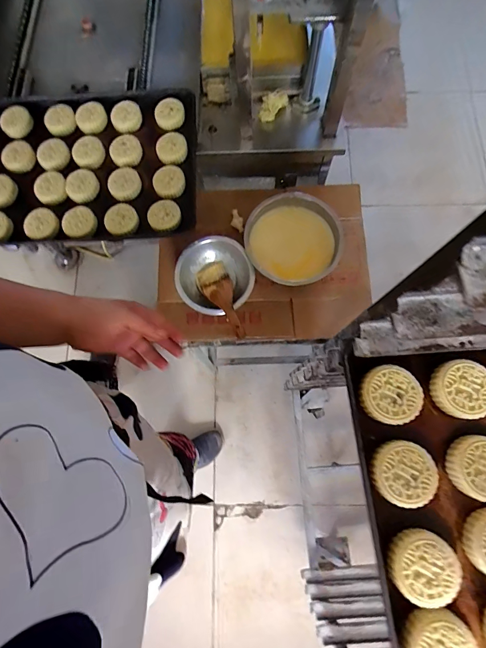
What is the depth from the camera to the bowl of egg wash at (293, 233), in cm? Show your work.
Edge pixels: (243, 238), (343, 238)
Actual span across the line of sight ~ 23.8 cm
Apparent span = 343 - 243 = 100 px
Focal length ~ 350 px
Distance from the camera = focal length * actual span / apparent span = 350 * 23.8 / 100 = 83.3 cm
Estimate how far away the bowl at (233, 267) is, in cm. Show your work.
Edge pixels: (174, 276), (255, 276)
Actual span across the line of sight ~ 19.5 cm
Apparent span = 255 - 174 = 81 px
Distance from the camera = focal length * actual span / apparent span = 350 * 19.5 / 81 = 84.3 cm
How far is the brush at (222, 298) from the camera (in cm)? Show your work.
Edge pixels: (205, 265), (242, 339)
Actual span across the line of sight ~ 19.6 cm
Apparent span = sqrt((242 - 205)**2 + (339 - 265)**2) = 83 px
Distance from the camera = focal length * actual span / apparent span = 350 * 19.6 / 83 = 82.7 cm
